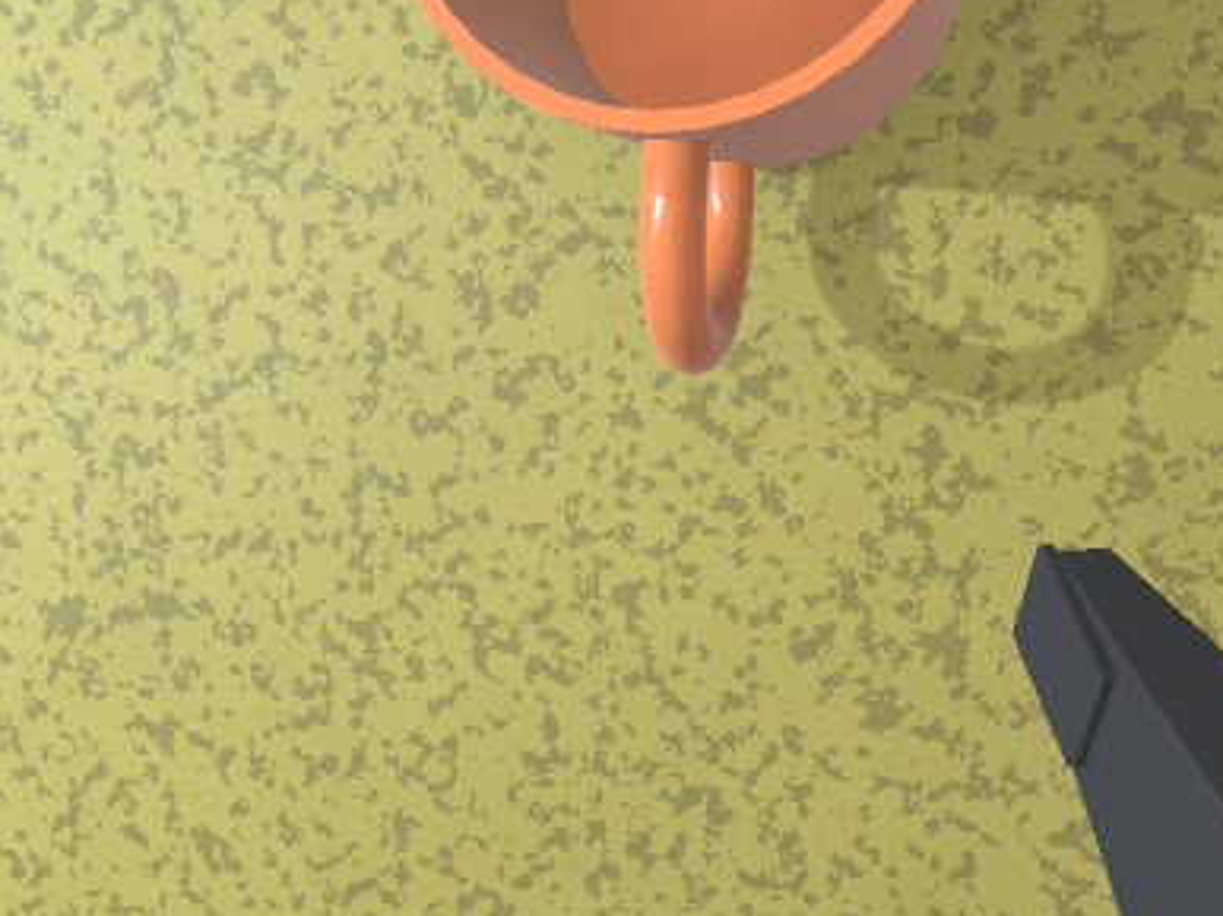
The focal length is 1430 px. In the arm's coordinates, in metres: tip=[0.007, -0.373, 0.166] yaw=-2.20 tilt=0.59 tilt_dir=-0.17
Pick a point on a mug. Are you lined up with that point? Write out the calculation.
Mug: pixel (692, 11)
Where the gripper would land: (725, 403)
Error right in the picture ≈ -0.006 m
Error up in the picture ≈ 0.080 m
Picture right, in the arm's axes = (cos(yaw), sin(yaw)) = (cos(-2.20), sin(-2.20)) = (-0.589, -0.808)
Picture up, in the arm's axes = (-sin(yaw), cos(yaw)) = (0.808, -0.589)
Move = error right * picture right + error up * picture up = -0.006 * (-0.589, -0.808) + 0.080 * (0.808, -0.589) = (0.068, -0.042) m
New position = tip + move = (0.007, -0.373) + (0.068, -0.042) = (0.075, -0.415) m
Distance to move = sqrt(0.068^2 + (-0.042)^2) = 0.080 m
Lined up (within 0.02 m)? 0.080 >= 0.02, so no
